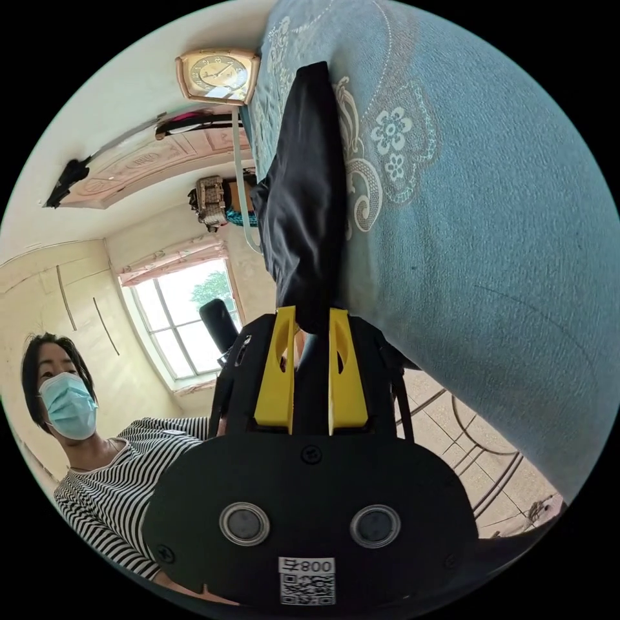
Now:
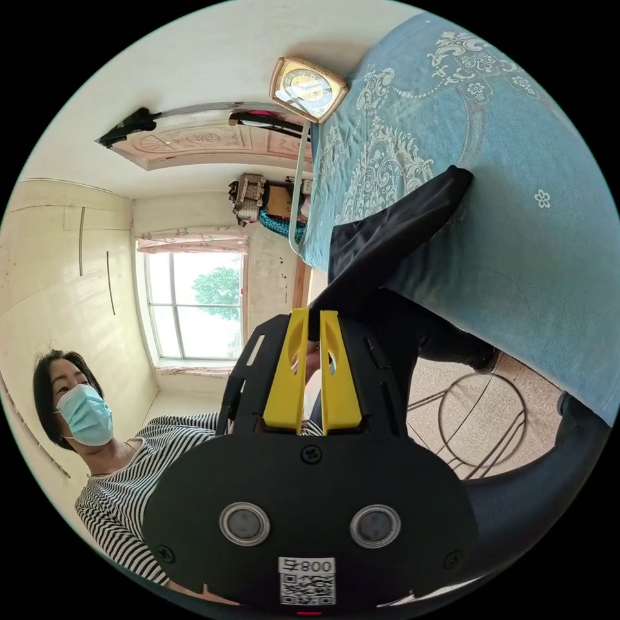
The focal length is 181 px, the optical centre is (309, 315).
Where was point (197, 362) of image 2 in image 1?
[211, 375]
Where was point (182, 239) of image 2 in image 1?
[160, 262]
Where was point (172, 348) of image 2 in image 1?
[184, 368]
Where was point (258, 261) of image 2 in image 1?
[240, 262]
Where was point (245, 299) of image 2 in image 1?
[239, 303]
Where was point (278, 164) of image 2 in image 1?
[230, 159]
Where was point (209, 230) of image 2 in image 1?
[184, 245]
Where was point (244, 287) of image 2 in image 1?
[234, 291]
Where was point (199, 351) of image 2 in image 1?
[210, 364]
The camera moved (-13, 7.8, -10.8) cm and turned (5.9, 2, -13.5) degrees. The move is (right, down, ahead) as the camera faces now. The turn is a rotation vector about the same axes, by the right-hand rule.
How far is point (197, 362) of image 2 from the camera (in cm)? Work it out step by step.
Match in image 1: (211, 375)
Lens distortion: too large to triangulate
Estimated depth ≈ 320.1 cm
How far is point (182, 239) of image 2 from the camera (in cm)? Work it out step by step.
Match in image 1: (160, 262)
Lens distortion: too large to triangulate
Estimated depth ≈ 222.5 cm
